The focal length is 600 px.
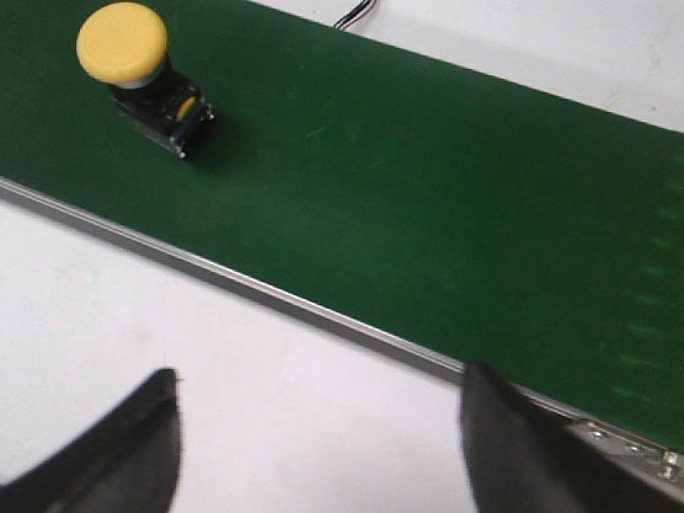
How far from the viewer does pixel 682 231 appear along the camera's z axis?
0.289 m

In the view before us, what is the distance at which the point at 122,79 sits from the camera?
0.230 meters

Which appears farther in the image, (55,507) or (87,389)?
(87,389)

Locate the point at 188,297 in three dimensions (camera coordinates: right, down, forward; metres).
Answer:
(-0.092, 0.024, 0.363)

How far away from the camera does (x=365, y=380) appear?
1.127 feet

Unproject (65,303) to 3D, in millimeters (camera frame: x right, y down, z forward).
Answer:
(-168, 28, 365)

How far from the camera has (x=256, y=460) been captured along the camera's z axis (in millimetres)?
334

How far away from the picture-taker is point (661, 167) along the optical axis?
0.980ft

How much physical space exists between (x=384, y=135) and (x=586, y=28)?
0.185 meters

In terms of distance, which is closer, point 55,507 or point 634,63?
point 55,507

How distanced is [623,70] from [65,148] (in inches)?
13.25

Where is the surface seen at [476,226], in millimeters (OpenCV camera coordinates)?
(65, -14, 294)

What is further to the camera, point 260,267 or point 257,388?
point 257,388

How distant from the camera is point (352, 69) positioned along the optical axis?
322 millimetres

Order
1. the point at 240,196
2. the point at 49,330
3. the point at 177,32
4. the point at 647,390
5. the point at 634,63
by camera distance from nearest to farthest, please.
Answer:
the point at 647,390 < the point at 240,196 < the point at 177,32 < the point at 49,330 < the point at 634,63

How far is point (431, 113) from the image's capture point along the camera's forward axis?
1.025 feet

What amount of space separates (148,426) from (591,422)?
0.748 ft

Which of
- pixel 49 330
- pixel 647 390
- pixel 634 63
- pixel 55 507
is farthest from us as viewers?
pixel 634 63

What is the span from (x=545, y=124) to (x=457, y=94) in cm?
4.7

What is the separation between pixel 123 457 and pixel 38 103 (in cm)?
29.8

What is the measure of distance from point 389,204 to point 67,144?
174mm

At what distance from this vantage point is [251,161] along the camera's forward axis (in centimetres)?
30.9

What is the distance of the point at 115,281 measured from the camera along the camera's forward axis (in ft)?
1.206
